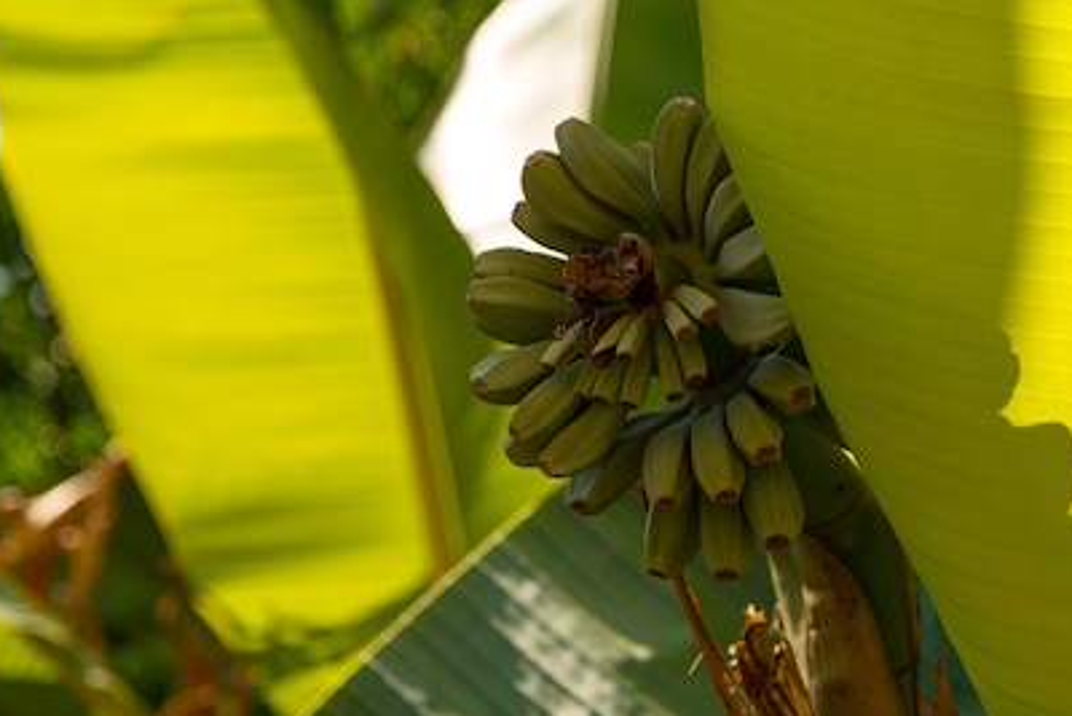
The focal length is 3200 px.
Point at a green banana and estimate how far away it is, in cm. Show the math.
Position in the image: (674, 159)
Endpoints: (671, 234), (679, 97)
Span in pixels = sqrt((679 - 671)^2 + (234 - 97)^2) = 137 px
Actual span ≈ 9.6 cm
Depth = focal length * actual span / span in pixels = 3200 * 9.6 / 137 = 224.2 cm
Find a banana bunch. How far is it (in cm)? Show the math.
Position in the image: (649, 341)
Endpoints: (580, 122), (719, 577)
Span in pixels = sqrt((719 - 580)^2 + (577 - 122)^2) = 476 px
Actual span ≈ 32.9 cm
Depth = focal length * actual span / span in pixels = 3200 * 32.9 / 476 = 221.2 cm
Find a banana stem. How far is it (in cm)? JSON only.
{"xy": [861, 548], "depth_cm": 221.5}
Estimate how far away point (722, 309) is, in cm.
220.8
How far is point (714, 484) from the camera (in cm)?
213.2
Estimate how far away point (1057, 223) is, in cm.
210.1
